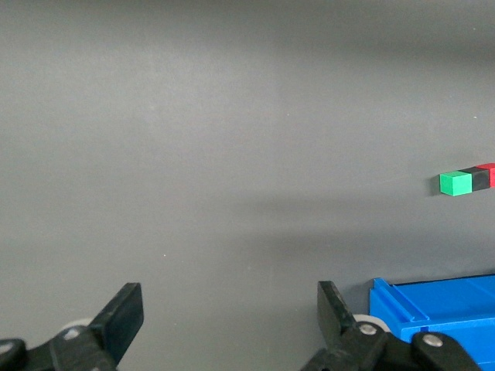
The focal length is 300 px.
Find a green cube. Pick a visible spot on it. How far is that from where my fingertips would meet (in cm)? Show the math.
Where the fingertips would meet: pixel (231, 302), depth ~ 16.4 cm
Green cube: pixel (456, 183), depth ~ 52.7 cm
Ahead = object depth - fingertip depth = 52.7 - 16.4 = 36.3 cm
Right of the fingertips ~ 37.7 cm
Down from the fingertips ~ -7.2 cm
Total distance = sqrt(ahead**2 + right**2 + down**2) = sqrt(36.3**2 + 37.7**2 + (-7.2)**2) = 52.8 cm
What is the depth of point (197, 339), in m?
0.592
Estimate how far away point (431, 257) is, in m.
0.588
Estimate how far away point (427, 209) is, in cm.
57.0
